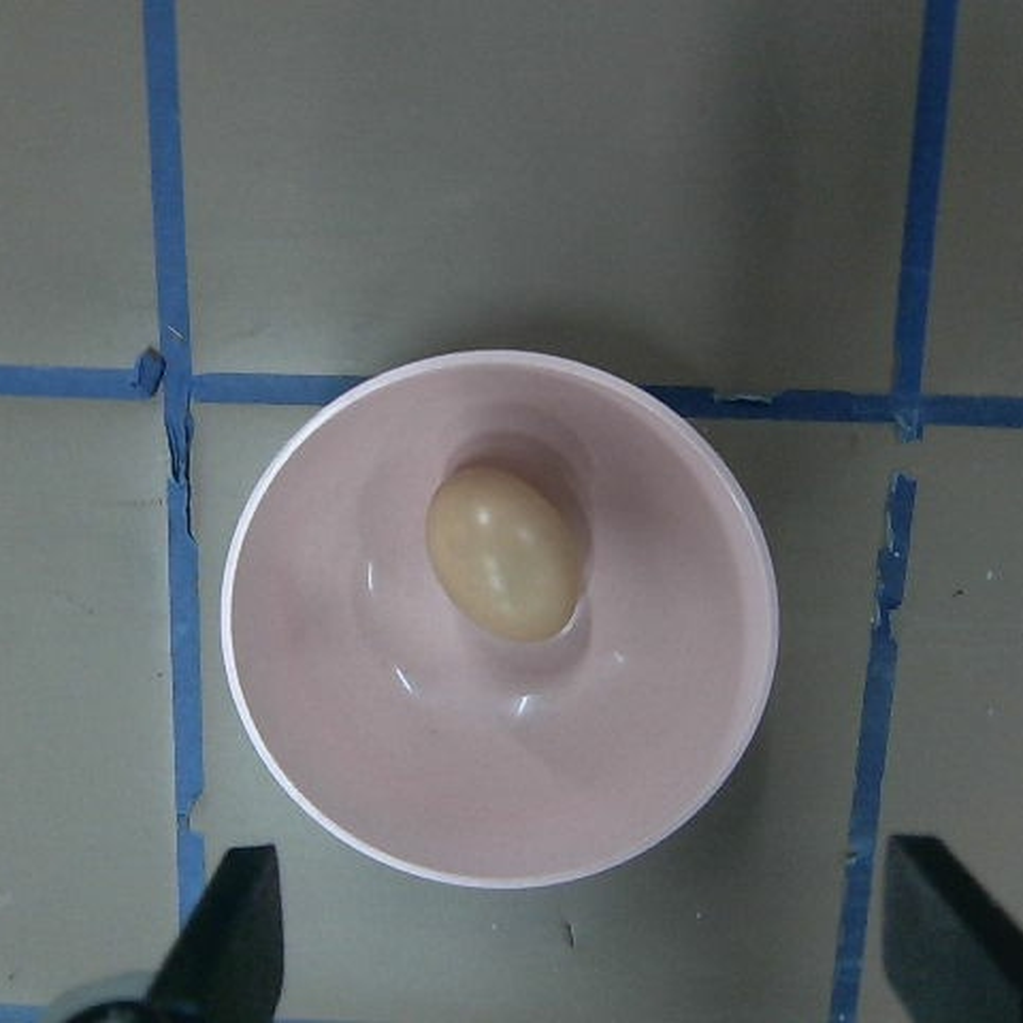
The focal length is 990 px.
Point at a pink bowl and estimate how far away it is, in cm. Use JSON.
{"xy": [476, 757], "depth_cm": 31.4}
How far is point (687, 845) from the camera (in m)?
0.346
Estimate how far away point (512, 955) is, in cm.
35.5
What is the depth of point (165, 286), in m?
0.312
